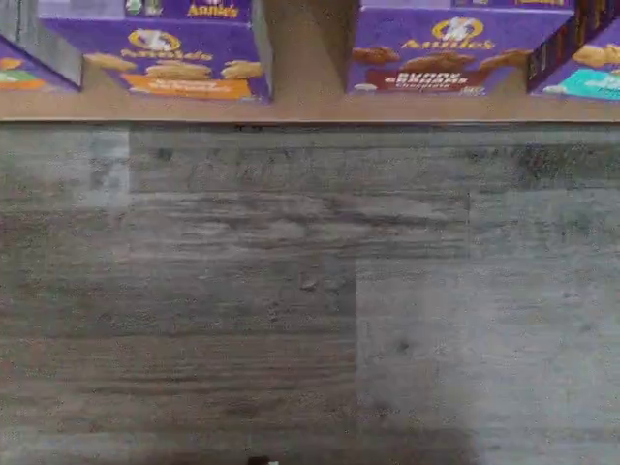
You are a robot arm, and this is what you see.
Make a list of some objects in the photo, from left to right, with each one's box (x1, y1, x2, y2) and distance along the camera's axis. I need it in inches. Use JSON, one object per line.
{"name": "purple snack box", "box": [0, 0, 82, 92], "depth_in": 18.5}
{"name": "purple snack box", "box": [39, 0, 272, 101], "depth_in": 16.5}
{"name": "purple snack box", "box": [348, 0, 575, 95], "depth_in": 17.2}
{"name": "purple snack box", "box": [528, 0, 620, 101], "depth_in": 18.6}

